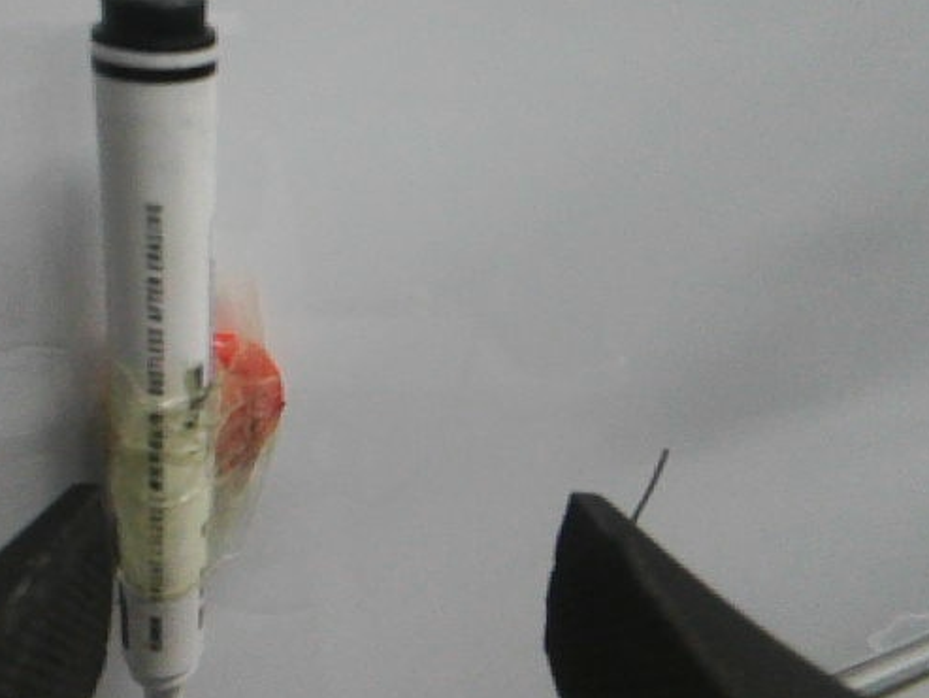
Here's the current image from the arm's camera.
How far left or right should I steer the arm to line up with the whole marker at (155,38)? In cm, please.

Something like 2.2 cm to the left.

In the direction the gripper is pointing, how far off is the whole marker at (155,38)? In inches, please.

I'd say 0.9 in.

